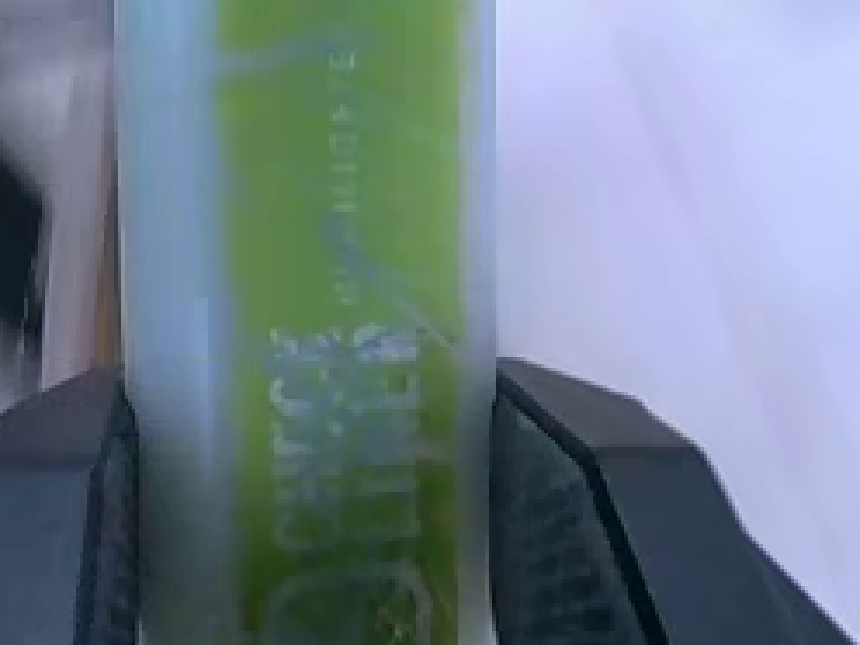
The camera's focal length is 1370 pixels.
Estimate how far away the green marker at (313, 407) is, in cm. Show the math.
Real size: about 2.4 cm
Edges: (137, 409), (488, 406)
Apparent size = sqrt((488 - 137)^2 + (409 - 406)^2) = 351 px
Distance = focal length * real size / apparent size = 1370 * 2.4 / 351 = 9.4 cm
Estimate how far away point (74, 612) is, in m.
0.067
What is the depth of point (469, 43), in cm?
9.4
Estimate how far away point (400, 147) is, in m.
0.092
